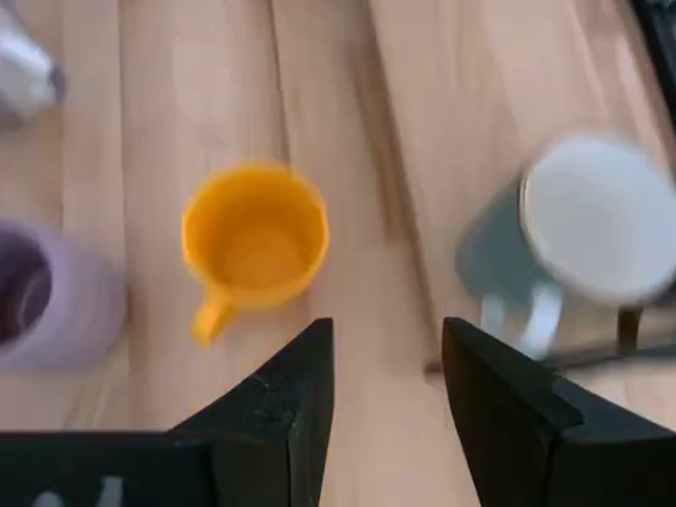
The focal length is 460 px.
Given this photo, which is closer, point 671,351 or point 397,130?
point 671,351

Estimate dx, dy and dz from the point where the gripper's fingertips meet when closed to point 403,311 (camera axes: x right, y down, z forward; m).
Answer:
(0.040, 0.029, 0.268)

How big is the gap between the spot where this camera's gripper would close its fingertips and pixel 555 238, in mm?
154

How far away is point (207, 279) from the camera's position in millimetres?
269

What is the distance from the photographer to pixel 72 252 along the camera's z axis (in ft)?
0.91

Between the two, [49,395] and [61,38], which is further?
[61,38]

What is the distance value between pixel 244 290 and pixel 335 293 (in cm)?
7.3

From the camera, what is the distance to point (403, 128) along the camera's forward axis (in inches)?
14.49

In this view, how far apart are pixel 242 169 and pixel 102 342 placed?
15.6 centimetres

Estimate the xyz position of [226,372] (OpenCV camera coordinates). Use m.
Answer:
(-0.085, 0.091, 0.350)

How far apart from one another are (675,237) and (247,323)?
0.28 meters

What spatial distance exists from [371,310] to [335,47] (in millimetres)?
250

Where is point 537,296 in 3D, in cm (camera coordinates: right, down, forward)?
(10.7, 2.3, 24.3)

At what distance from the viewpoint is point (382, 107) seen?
423 mm

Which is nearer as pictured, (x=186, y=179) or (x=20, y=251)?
(x=20, y=251)

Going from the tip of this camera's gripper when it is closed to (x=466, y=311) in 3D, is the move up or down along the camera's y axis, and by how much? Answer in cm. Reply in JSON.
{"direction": "down", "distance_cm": 2.4}

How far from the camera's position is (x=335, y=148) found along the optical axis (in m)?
0.41

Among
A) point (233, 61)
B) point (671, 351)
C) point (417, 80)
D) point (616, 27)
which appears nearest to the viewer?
point (671, 351)

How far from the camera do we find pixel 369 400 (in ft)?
1.17

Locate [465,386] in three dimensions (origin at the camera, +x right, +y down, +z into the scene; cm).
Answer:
(2.5, 2.6, 9.0)

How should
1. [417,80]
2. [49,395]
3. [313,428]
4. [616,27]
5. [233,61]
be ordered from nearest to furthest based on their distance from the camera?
[313,428]
[49,395]
[417,80]
[233,61]
[616,27]

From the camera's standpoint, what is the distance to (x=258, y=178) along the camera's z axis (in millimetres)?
299

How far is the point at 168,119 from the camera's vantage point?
397mm

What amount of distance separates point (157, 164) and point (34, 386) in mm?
191

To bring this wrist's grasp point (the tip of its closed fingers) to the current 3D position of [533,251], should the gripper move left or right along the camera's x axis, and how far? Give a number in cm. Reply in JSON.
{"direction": "right", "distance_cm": 8.5}

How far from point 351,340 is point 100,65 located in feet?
1.05

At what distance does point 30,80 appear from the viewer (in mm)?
339
